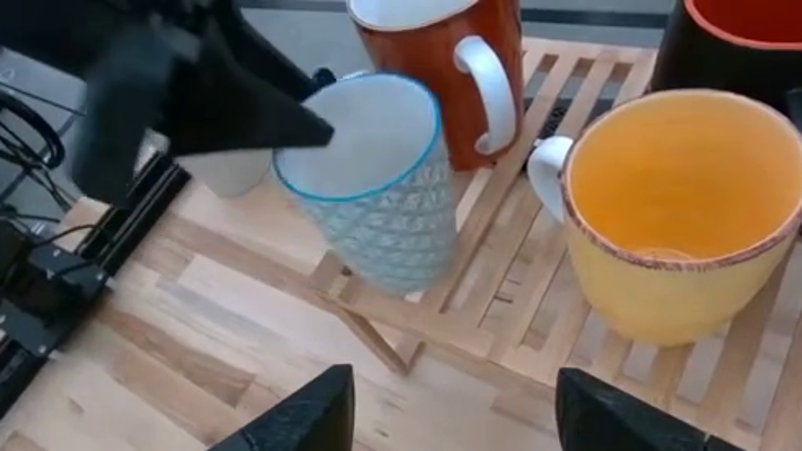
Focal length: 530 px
Operator: In a top-bottom mirrored copy of this photo, which side shows the mug at column 676, row 191, right or left?
Robot: Right.
Operator: To centre the mug at column 676, row 191 in the shot, which way should the camera pan, left or right?
Robot: Right.
